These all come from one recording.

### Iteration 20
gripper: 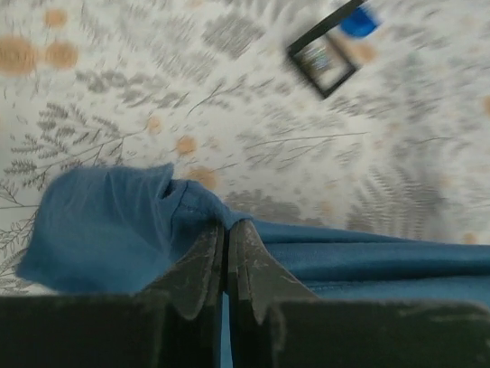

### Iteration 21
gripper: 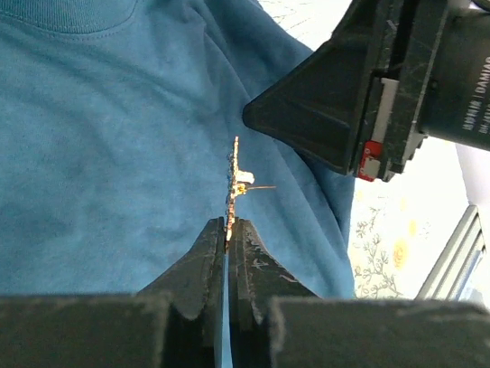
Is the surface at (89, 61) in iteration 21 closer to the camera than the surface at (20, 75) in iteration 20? yes
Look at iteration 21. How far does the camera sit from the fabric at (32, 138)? 0.18 m
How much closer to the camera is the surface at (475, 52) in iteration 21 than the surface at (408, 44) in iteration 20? 0.38 m
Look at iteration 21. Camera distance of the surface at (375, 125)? 0.17 m
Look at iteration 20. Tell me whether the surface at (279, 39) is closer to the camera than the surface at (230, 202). no
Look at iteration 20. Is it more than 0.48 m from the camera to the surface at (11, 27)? no
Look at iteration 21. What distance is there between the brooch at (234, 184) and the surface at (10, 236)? 0.11 m
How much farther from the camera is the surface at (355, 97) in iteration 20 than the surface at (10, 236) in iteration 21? 0.30 m
